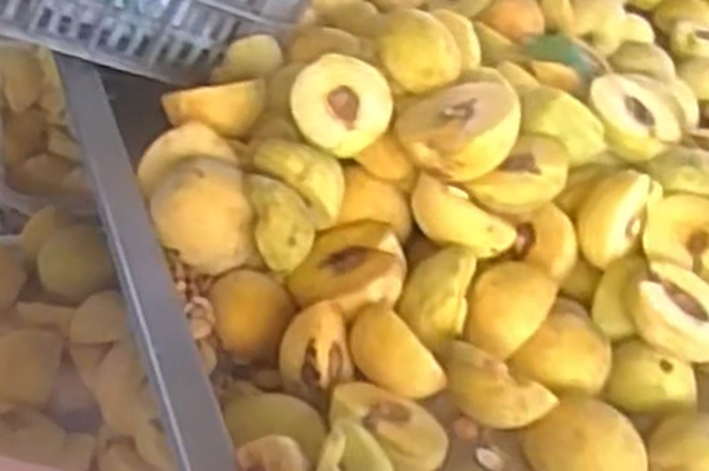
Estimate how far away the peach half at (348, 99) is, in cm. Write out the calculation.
Edge pixels: (341, 54), (341, 158)
Real size ≈ 7.0 cm
Size in the image = 158 - 54 = 104 px
Focal length ≈ 1040 px
Distance from the camera = focal length × real size / size in the image = 1040 × 7.0 / 104 = 70.0 cm
